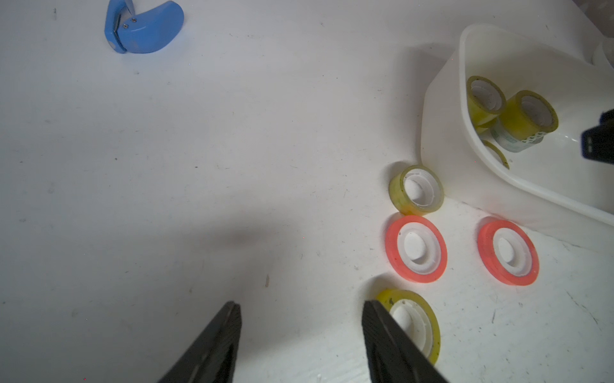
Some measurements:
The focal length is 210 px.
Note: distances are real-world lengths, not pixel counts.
distance from the spot at pixel [75, 178] to the spot at pixel [290, 336]?
Somewhere around 0.190 m.

How far does the spot at pixel [353, 364] lie from the point of view of this shot?
About 0.149 m from the camera.

Checking: how far is the spot at pixel [544, 41] from my camera right now?
Estimated at 0.349 m.

what is distance between the spot at pixel [318, 176] and the spot at pixel [353, 364]
My estimate is 0.134 m.

